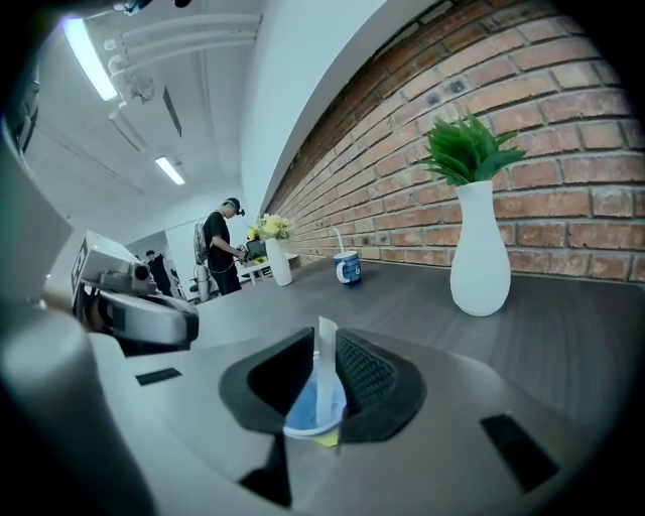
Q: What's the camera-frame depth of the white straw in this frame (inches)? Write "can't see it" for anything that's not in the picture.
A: 3.9in
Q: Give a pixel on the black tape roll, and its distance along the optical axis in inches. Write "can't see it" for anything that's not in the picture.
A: can't see it
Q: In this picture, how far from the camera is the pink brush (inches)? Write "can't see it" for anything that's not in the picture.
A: can't see it
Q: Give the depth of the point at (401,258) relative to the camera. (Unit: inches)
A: 19.5in
